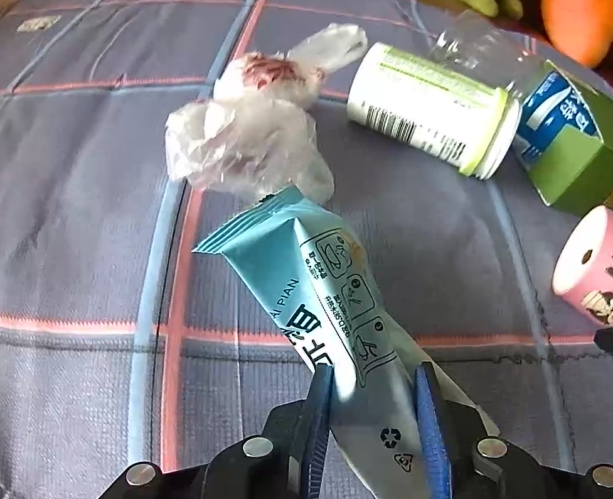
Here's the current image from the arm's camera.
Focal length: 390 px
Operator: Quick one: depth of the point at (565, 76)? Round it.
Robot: 20 cm.
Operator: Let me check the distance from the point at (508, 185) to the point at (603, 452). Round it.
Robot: 17 cm.
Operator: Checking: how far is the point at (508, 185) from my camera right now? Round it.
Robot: 22 cm.
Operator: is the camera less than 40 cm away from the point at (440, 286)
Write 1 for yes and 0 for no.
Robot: 1
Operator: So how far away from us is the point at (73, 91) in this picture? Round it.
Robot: 21 cm.
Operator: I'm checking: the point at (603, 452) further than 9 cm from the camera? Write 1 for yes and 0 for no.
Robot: 1
